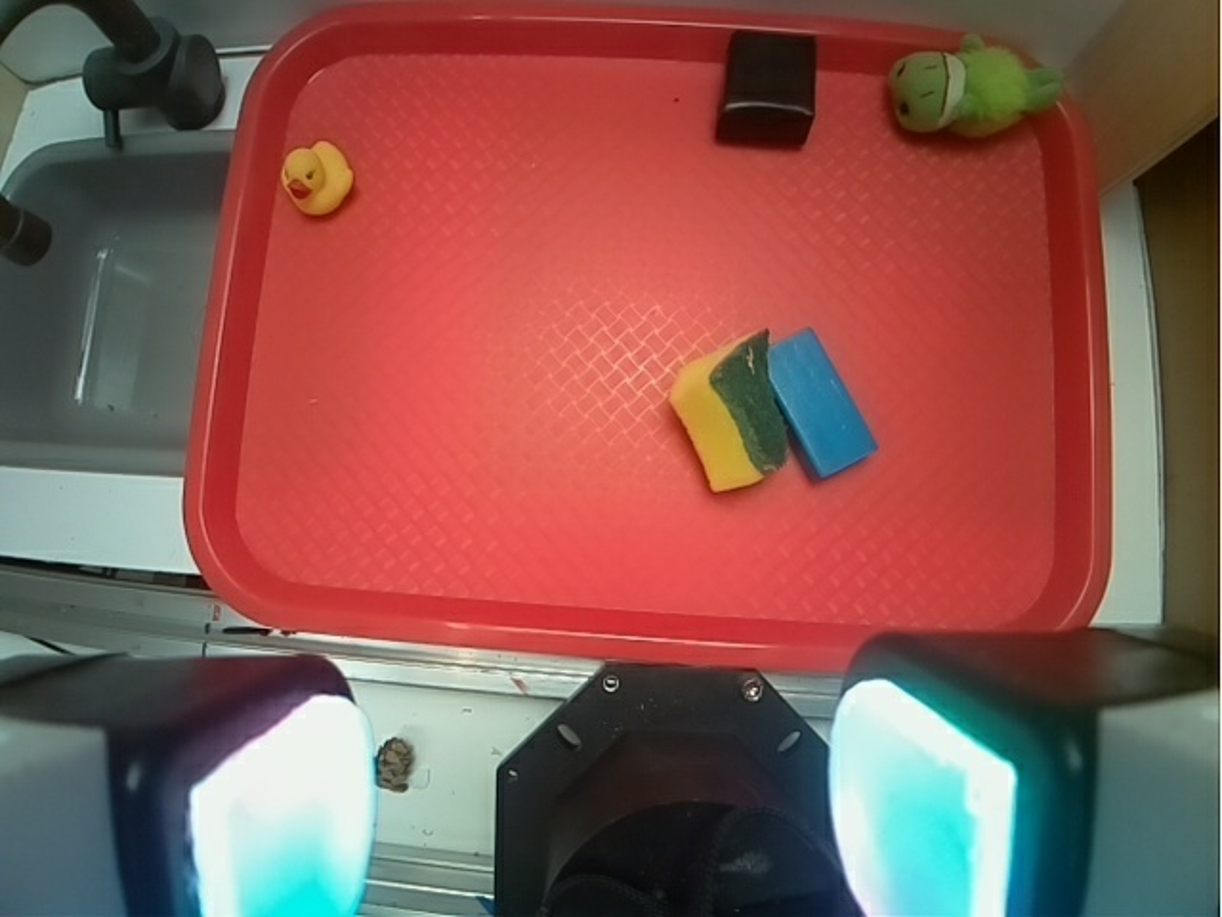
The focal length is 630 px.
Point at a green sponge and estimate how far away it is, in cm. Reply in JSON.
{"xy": [730, 413], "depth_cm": 24.6}
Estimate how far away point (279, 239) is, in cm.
30.0
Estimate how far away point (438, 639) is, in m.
0.271
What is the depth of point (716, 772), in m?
0.218
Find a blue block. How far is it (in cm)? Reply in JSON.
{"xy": [821, 402], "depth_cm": 26.5}
